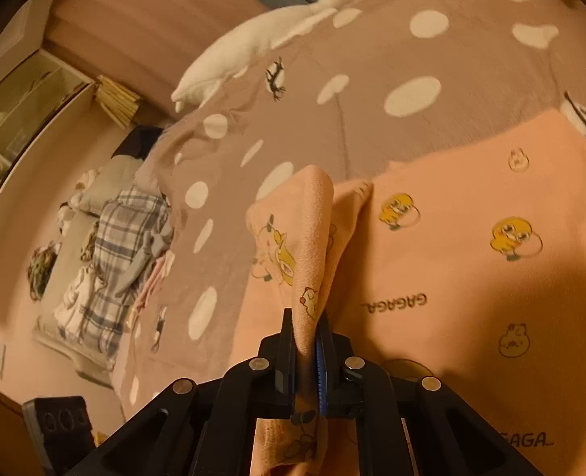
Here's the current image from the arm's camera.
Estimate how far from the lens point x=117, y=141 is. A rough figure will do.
1.30 m from the camera.
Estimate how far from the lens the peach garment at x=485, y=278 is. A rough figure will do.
0.08 m from the camera.
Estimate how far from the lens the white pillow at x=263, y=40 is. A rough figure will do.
0.52 m from the camera.
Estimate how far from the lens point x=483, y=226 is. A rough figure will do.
0.09 m from the camera.
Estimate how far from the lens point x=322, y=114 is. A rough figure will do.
0.33 m from the camera.
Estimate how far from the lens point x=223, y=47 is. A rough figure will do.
0.54 m from the camera.
